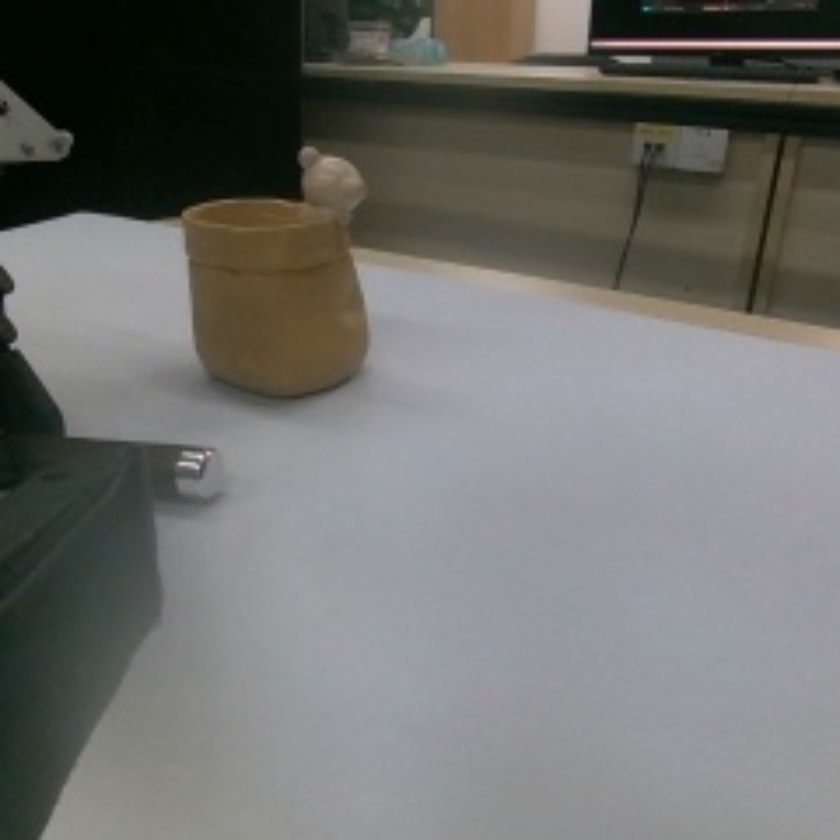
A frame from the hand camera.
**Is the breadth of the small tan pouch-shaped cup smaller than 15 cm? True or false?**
True.

